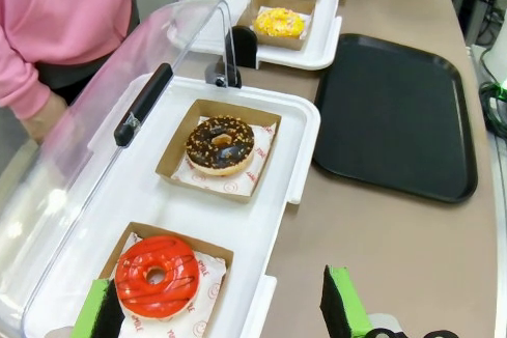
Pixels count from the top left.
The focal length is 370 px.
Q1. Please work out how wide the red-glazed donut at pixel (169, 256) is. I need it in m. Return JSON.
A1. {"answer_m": 0.091}

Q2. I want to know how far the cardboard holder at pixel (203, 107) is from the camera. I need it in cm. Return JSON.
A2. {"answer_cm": 54.2}

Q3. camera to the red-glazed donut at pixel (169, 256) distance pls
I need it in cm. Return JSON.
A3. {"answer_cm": 39.8}

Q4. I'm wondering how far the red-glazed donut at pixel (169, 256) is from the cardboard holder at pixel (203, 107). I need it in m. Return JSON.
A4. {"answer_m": 0.242}

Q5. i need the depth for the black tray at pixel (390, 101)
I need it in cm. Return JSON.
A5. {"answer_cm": 55.2}

